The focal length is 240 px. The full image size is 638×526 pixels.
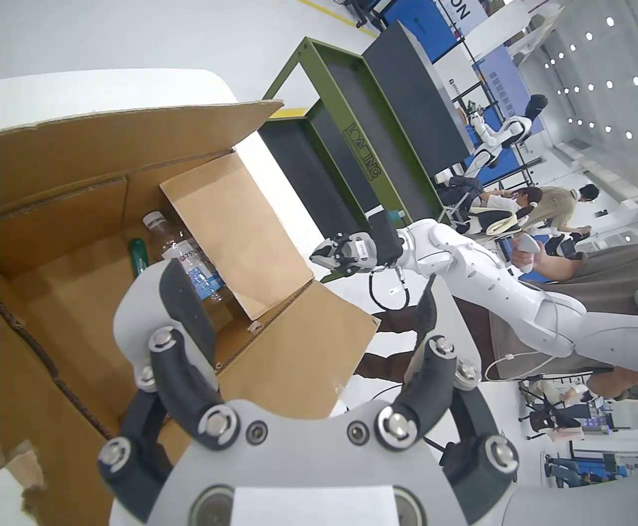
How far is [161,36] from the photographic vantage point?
1.214 meters

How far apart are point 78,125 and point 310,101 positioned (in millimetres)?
2297

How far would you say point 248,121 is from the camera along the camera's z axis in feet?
0.901

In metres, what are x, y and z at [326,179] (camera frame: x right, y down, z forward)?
(0.070, -0.385, 1.065)

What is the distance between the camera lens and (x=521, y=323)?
0.455 m

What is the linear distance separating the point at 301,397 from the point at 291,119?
1039 mm

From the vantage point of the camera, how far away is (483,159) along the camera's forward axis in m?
2.721

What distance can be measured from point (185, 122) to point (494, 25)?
6235mm

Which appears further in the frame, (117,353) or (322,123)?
(322,123)

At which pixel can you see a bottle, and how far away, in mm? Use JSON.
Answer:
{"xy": [184, 253], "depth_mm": 354}

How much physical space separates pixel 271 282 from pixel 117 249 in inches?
9.52

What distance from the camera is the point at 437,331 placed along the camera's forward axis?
8.8 cm

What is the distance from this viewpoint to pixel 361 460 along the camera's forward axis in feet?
0.167

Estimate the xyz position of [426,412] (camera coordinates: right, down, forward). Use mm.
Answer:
(31, 39, 62)

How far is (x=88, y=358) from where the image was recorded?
0.298 m

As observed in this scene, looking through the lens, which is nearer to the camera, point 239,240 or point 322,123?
point 239,240

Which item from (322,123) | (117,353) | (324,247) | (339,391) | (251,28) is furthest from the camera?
(251,28)

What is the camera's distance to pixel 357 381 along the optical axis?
4.840ft
